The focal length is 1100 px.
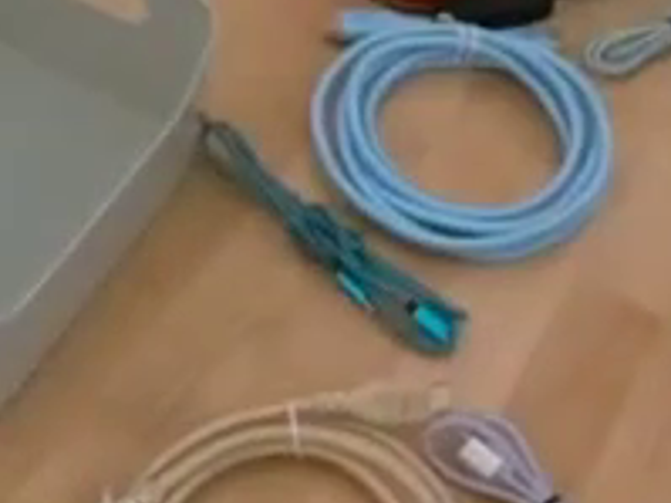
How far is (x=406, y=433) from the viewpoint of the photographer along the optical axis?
45.5 cm

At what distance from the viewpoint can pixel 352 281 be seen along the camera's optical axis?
0.492m

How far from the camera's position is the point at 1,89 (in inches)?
20.84

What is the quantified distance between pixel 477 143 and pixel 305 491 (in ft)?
0.691

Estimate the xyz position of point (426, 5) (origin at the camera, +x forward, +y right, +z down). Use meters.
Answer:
(0.603, 0.051, -0.130)

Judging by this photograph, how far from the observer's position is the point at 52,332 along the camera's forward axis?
0.439 metres

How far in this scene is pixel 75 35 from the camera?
0.521m

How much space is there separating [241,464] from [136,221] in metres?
0.112

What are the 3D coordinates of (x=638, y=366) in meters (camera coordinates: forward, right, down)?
(0.491, 0.140, 0.052)

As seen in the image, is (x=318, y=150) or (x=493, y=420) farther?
(x=318, y=150)

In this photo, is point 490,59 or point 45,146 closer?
point 45,146

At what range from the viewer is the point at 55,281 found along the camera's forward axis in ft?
1.377

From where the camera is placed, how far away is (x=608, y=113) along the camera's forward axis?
58.5 cm

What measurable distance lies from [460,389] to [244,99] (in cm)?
18.1

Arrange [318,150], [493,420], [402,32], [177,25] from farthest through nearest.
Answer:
[402,32] → [318,150] → [177,25] → [493,420]

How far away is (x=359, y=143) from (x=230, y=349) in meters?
0.120

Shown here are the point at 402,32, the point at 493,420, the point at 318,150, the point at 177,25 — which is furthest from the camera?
the point at 402,32

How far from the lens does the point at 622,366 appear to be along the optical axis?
0.490 m

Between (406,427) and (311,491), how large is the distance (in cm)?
4.9

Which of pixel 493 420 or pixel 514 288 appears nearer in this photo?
pixel 493 420

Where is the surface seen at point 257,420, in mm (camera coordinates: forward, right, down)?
(436, -29, 66)

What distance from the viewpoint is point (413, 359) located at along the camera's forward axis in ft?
1.570

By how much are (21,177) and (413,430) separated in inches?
7.84
